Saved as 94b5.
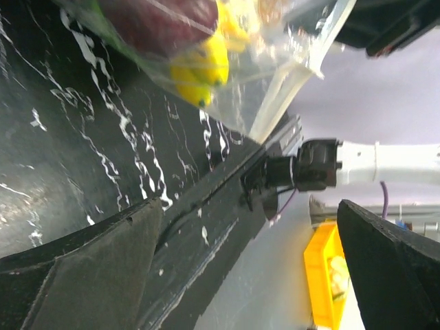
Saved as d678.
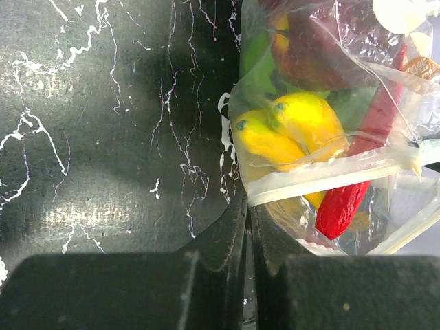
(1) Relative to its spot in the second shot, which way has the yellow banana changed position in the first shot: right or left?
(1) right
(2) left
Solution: 2
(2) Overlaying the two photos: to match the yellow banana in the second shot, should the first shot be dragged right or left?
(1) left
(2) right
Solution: 2
